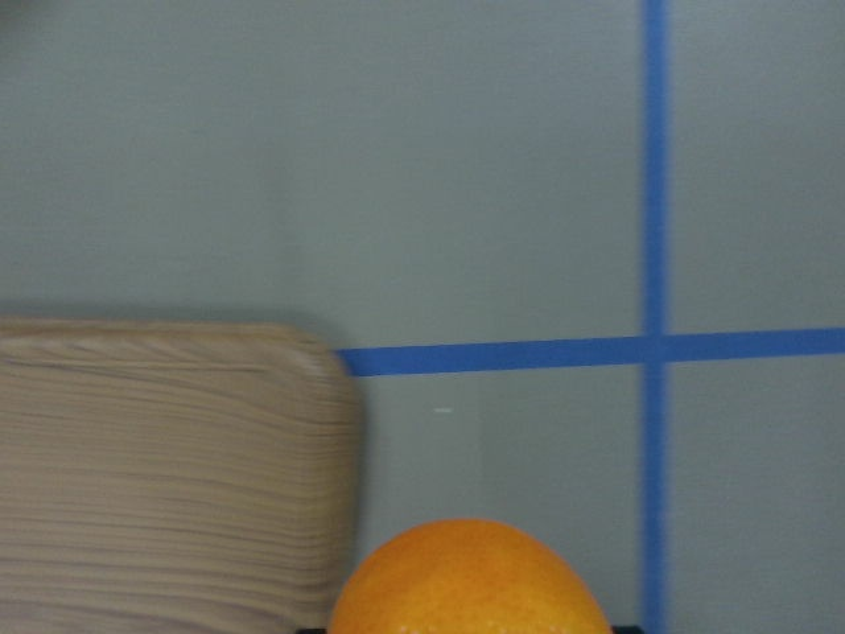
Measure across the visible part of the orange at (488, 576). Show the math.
True size ≈ 5.7 cm
Opposite edges: (351, 576), (577, 576)
Size in the image = 577 − 351 = 226 px
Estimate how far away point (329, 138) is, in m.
0.220
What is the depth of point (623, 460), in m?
0.230
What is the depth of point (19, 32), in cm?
20.9
